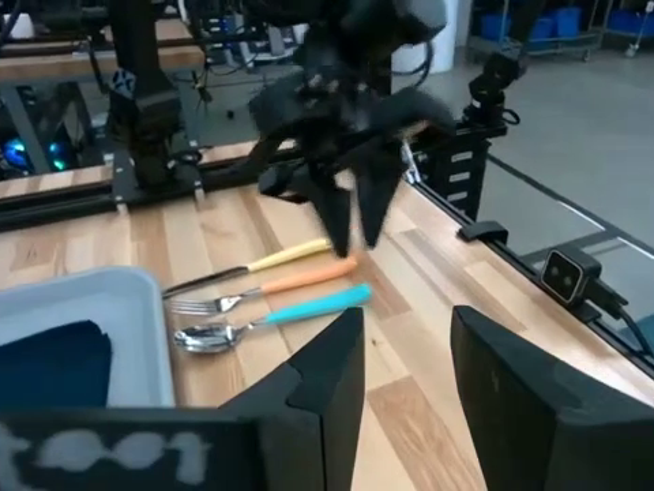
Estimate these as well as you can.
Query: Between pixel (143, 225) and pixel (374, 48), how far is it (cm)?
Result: The actual distance between pixel (374, 48) and pixel (143, 225) is close to 41.7 centimeters.
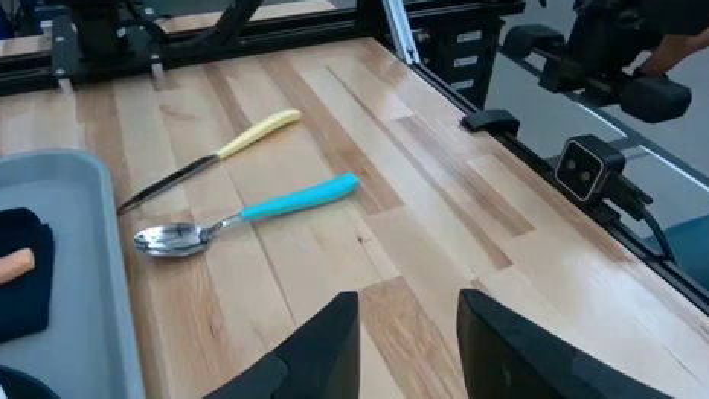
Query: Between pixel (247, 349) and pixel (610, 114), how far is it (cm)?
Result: The actual distance between pixel (610, 114) and pixel (247, 349) is close to 245.2 centimeters.
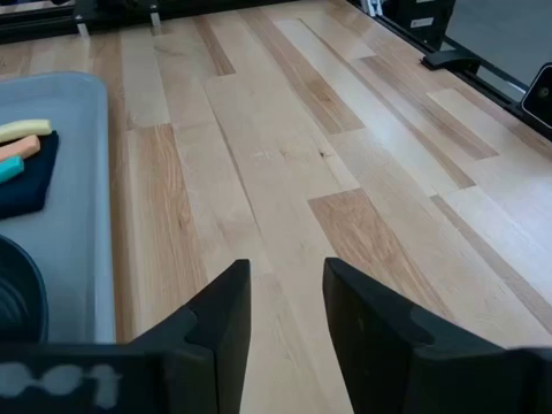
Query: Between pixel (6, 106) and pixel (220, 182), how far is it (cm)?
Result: The actual distance between pixel (220, 182) and pixel (6, 106) is close to 27.3 centimeters.
